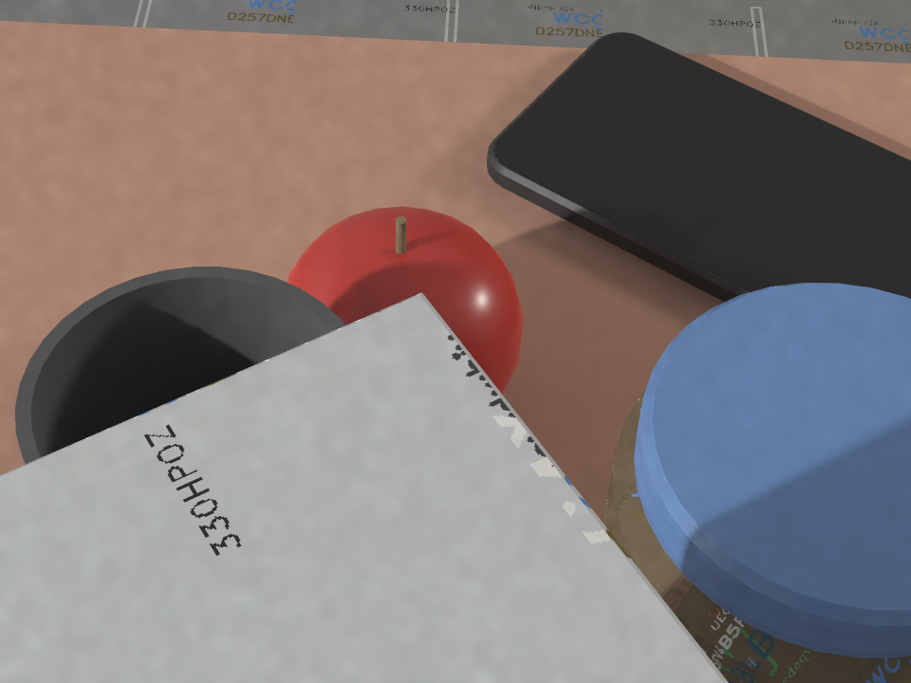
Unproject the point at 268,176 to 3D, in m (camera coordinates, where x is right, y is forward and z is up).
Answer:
(-0.055, 0.481, 0.048)

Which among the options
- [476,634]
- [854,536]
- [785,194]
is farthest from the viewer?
[785,194]

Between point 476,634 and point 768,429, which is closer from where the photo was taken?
point 476,634

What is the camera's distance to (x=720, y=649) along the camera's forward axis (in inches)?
11.75

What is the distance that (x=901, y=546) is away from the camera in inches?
11.42

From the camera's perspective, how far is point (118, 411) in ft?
1.176

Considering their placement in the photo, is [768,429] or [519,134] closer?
[768,429]

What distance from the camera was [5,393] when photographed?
42.7cm

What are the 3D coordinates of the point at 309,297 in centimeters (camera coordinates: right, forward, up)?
(-3.0, 33.6, 0.9)

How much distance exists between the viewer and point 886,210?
468 mm

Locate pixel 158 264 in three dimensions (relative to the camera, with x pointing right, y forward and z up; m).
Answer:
(-0.083, 0.458, 0.022)

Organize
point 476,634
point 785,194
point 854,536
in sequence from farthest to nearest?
1. point 785,194
2. point 854,536
3. point 476,634

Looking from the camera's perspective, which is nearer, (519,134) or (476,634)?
(476,634)

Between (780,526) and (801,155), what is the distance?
213 mm

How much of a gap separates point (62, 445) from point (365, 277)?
0.270 ft

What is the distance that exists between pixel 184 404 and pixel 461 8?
1737 mm

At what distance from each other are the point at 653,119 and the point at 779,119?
38 millimetres

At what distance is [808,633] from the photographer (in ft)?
0.944

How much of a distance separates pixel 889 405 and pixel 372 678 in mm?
173

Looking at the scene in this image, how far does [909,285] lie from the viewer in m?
0.449

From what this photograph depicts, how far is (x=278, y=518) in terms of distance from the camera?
0.579ft

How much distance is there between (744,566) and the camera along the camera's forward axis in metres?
0.287

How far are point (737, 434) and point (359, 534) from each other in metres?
0.144
